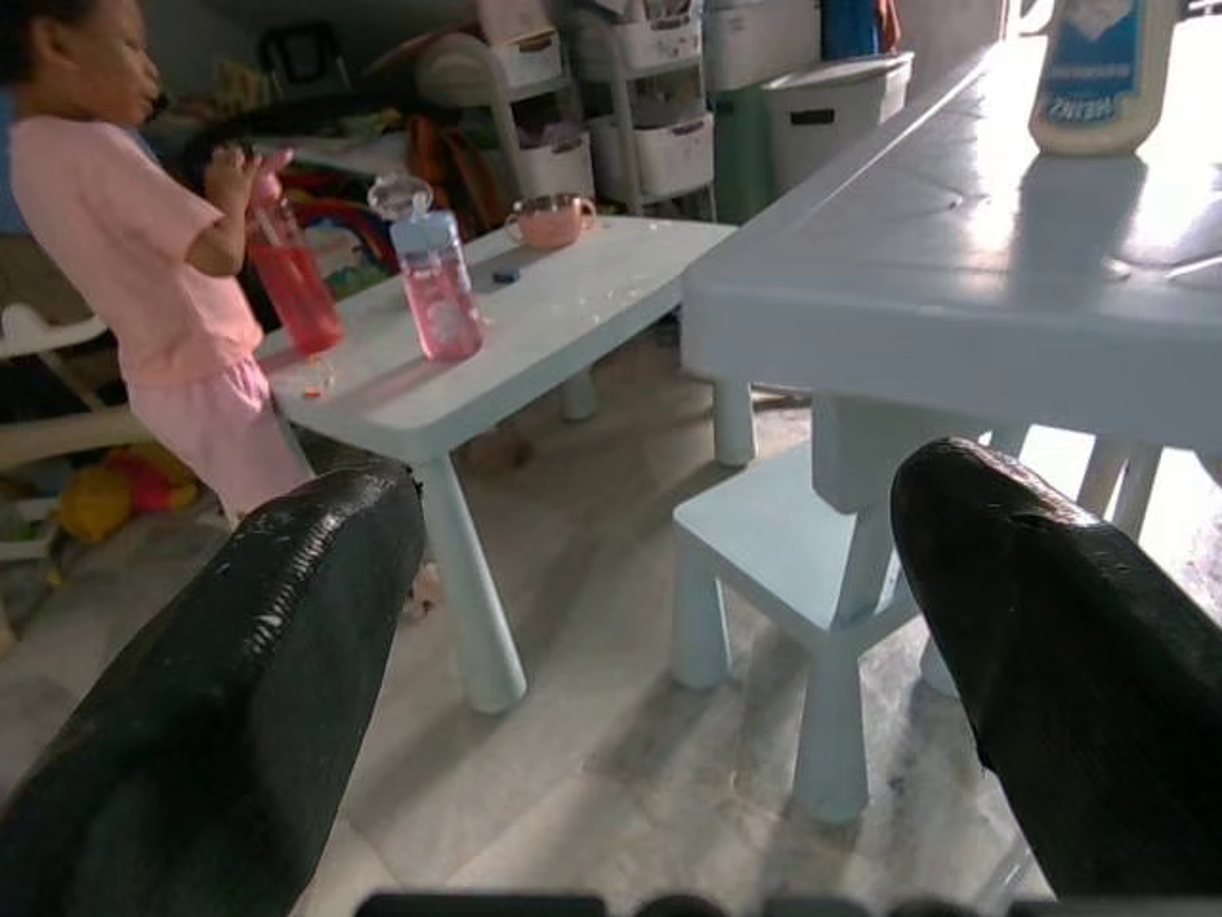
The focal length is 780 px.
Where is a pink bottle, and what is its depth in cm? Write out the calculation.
Position in the image: (436, 281)
Endpoints: (400, 175), (464, 357)
Apparent span = √((464 - 400)² + (357 - 175)²) = 193 px
Physical span ≈ 24.6 cm
Distance = focal length × physical span / apparent span = 780 × 24.6 / 193 = 99.4 cm
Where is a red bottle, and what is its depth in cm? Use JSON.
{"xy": [298, 287], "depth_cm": 107.0}
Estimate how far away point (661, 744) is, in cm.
100.9
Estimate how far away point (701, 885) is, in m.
0.851
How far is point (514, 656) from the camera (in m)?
1.078
